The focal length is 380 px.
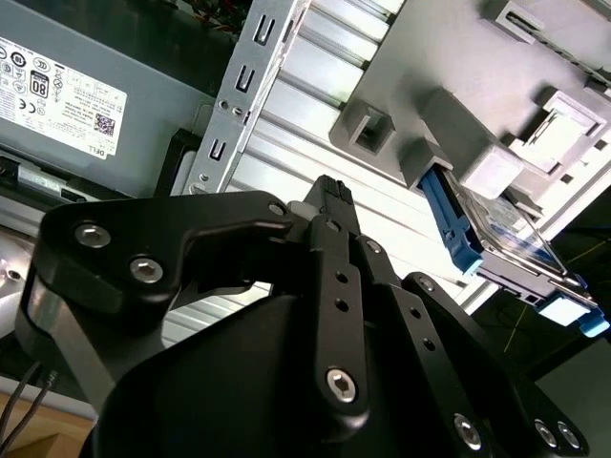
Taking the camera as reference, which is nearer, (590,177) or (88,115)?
(88,115)

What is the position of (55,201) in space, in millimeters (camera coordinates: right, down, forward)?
(-143, -15, 214)

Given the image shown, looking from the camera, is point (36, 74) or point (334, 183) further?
point (36, 74)

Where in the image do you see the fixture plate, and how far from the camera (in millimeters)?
(430, 106), 330 millimeters

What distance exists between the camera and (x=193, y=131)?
197 mm

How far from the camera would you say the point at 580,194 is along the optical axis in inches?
14.96

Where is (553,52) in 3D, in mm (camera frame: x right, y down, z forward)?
(203, -142, 305)

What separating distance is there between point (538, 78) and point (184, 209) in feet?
1.115

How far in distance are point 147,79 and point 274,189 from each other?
0.218m

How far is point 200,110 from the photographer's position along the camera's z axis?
0.627 feet

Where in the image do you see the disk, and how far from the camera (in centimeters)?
(512, 239), 26.8 centimeters

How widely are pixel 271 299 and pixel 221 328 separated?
17 millimetres

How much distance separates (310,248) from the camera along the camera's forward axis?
0.355 feet

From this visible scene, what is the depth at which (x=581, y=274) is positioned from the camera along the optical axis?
56.91 inches

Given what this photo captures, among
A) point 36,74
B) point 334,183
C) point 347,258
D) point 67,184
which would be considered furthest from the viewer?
point 67,184

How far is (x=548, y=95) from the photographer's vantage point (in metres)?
0.315

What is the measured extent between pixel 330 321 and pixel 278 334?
1.2cm

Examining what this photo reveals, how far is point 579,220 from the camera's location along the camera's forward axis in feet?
4.218

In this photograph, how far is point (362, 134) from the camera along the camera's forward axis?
1.093ft
